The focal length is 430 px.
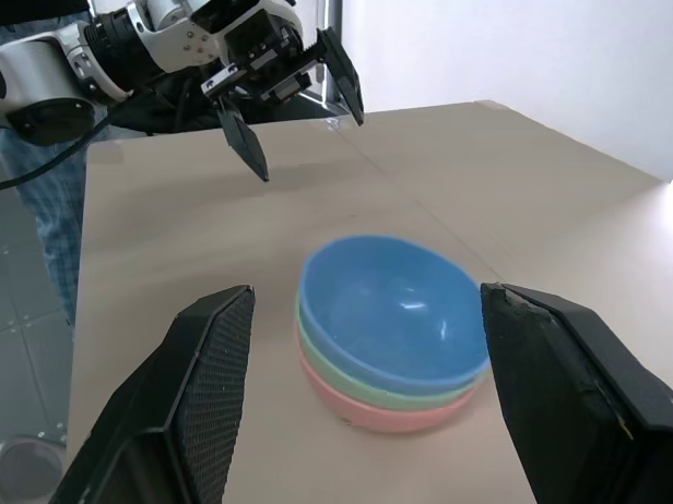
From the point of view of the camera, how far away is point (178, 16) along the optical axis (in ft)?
1.026

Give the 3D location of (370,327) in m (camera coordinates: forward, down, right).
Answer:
(0.329, 0.058, 0.026)

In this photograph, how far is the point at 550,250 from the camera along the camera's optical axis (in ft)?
1.589

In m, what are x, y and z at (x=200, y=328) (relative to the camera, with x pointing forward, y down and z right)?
(0.074, 0.013, -0.024)

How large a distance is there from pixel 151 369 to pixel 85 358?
1.051 feet

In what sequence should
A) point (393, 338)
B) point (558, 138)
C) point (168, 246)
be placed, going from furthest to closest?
1. point (558, 138)
2. point (168, 246)
3. point (393, 338)

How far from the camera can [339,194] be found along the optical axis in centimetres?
54.6

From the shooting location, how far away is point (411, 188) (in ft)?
1.883

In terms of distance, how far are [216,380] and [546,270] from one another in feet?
1.475

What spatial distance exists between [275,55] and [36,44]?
7.16 inches

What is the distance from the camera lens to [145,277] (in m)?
0.403

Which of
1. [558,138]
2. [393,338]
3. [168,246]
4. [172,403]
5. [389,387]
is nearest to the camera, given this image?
[172,403]

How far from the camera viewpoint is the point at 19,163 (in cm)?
76.8

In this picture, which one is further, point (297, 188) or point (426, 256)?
point (297, 188)

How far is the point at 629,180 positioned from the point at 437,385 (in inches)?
23.48

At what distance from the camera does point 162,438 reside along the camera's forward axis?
5.7 cm

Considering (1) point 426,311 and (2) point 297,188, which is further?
(2) point 297,188

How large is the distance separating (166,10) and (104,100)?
9.6 centimetres

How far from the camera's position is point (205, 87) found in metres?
0.338

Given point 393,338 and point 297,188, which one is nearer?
point 393,338

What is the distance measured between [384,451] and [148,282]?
10.29 inches

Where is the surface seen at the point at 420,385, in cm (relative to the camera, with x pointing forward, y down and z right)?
(23.8, 7.4, 4.6)

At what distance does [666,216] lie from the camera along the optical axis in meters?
0.567
